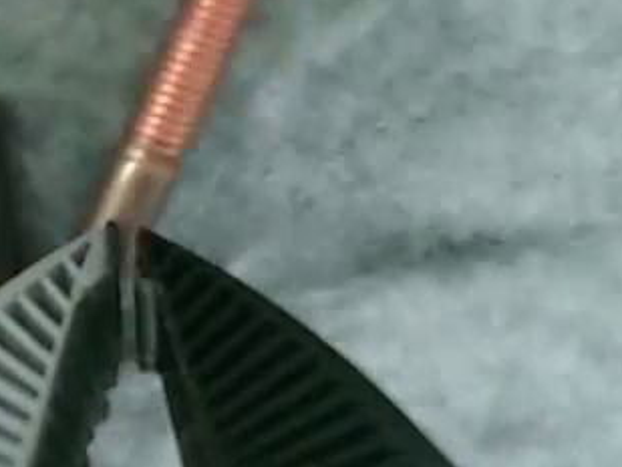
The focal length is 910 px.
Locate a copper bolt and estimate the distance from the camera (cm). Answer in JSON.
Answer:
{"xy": [178, 79], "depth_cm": 11.9}

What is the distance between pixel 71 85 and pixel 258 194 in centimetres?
3.1

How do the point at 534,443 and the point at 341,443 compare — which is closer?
the point at 341,443

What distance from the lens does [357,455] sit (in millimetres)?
91

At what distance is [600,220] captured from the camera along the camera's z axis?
0.14 metres

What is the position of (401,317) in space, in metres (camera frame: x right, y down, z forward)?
(0.013, 0.012, 0.141)

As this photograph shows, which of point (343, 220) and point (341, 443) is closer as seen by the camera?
point (341, 443)

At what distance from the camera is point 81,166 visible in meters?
0.13

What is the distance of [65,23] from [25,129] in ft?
0.05

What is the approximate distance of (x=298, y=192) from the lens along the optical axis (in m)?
0.13

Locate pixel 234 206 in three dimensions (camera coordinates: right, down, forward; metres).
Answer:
(-0.011, -0.004, 0.131)

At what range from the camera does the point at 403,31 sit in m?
0.12

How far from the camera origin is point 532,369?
14.6cm

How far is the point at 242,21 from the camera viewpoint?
0.393 feet

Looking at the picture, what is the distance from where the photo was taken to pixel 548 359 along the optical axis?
146mm

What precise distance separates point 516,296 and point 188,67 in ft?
0.20

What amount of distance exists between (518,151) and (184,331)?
0.06 m
